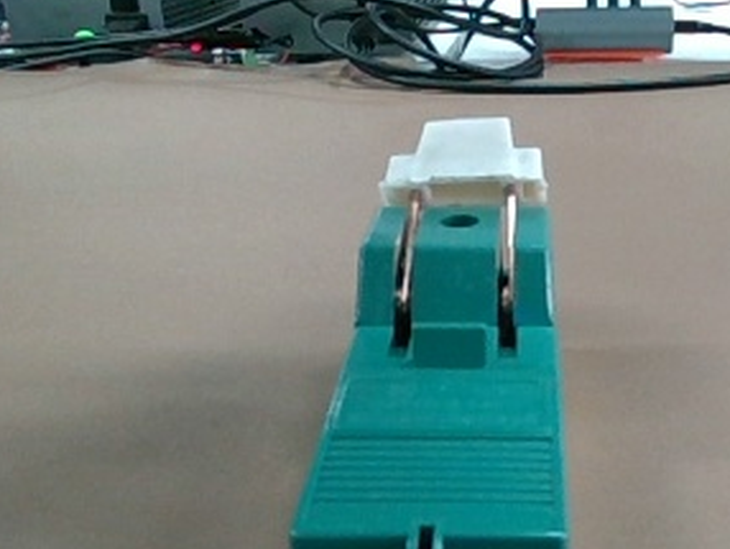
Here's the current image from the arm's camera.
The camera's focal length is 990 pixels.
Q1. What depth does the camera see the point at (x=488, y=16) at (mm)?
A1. about 676 millimeters

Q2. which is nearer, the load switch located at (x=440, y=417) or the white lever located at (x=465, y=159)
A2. the load switch

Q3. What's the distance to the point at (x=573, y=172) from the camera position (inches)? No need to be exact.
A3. about 16 inches

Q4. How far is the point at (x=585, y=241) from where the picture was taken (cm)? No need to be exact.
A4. about 33 centimeters

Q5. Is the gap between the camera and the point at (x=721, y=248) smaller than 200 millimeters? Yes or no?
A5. no

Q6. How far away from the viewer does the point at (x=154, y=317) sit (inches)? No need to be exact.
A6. about 12 inches

